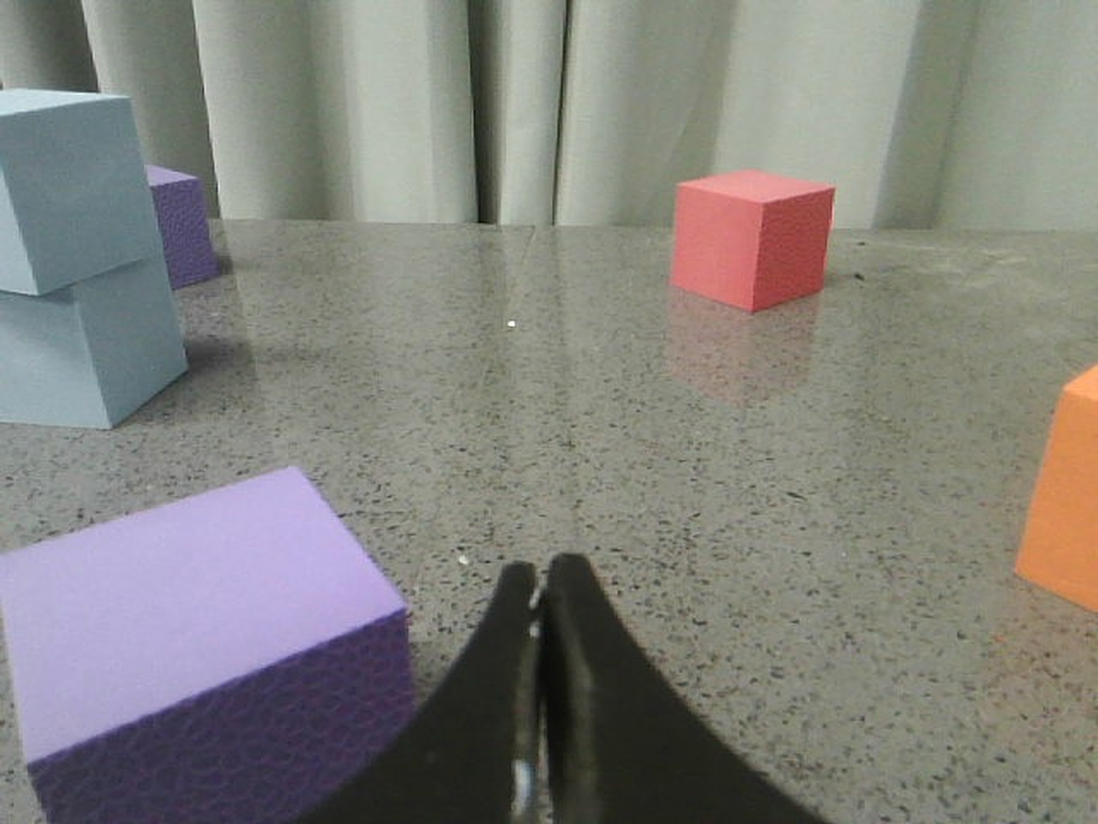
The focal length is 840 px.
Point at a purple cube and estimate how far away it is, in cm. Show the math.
Pixel: (177, 193)
Opposite edges: (172, 171), (196, 282)
Apparent size = sqrt((196 - 172)^2 + (282 - 171)^2) = 114 px
True size ≈ 6.3 cm
Distance = focal length * true size / apparent size = 840 * 6.3 / 114 = 46.4 cm
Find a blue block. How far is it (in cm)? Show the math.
Pixel: (78, 218)
Opposite edges: (81, 93), (81, 278)
Apparent size = 278 - 93 = 185 px
True size ≈ 6.7 cm
Distance = focal length * true size / apparent size = 840 * 6.7 / 185 = 30.4 cm
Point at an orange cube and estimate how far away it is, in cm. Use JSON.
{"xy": [1057, 557], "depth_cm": 24.2}
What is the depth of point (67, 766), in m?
0.127
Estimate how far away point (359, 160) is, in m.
0.629
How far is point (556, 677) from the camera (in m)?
0.094
